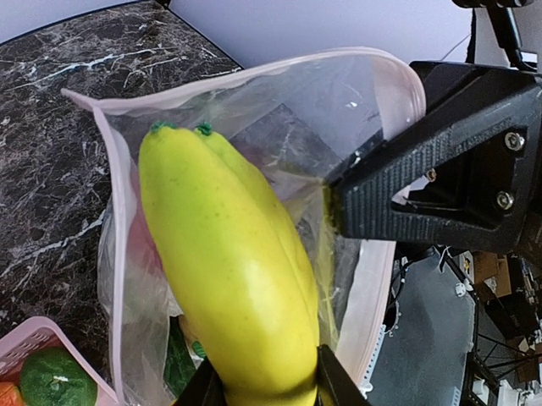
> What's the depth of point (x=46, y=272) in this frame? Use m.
~0.243 m
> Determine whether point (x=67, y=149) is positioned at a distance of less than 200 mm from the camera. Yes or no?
no
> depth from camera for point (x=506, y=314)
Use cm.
~237.6 cm
